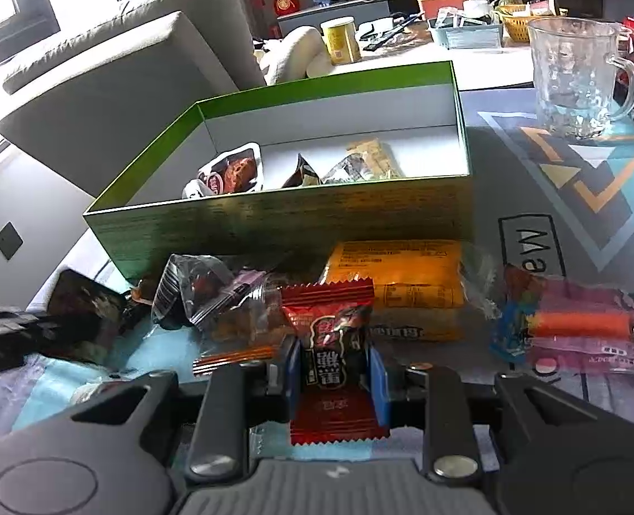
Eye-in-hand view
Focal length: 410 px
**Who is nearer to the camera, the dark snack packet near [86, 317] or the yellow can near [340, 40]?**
dark snack packet

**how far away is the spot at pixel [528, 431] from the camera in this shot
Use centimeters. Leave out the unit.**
6.1

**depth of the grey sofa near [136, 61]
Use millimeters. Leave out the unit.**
580

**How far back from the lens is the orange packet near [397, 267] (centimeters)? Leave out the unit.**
20.3

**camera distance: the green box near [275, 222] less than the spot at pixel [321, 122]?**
Yes

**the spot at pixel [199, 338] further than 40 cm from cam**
No

